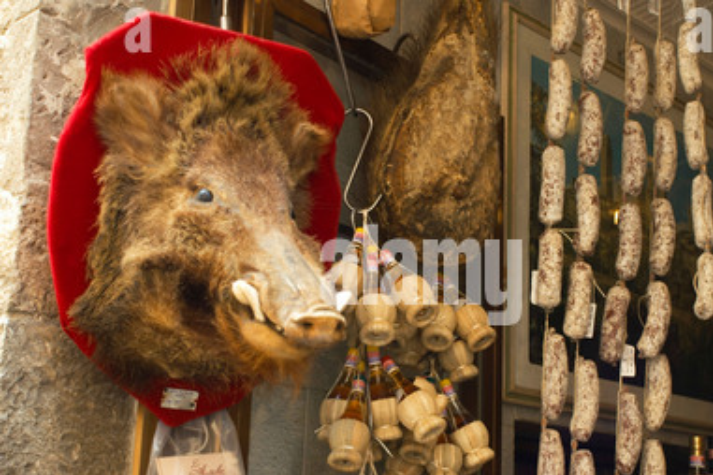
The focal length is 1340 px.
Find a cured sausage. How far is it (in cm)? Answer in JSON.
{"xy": [552, 374], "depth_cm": 205.2}
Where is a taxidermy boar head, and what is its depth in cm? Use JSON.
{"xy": [204, 225], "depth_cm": 149.4}
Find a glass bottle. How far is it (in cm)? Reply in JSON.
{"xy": [337, 393], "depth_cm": 186.9}
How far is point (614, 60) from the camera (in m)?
2.944
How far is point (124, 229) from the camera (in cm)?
153.3
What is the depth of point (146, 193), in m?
1.530
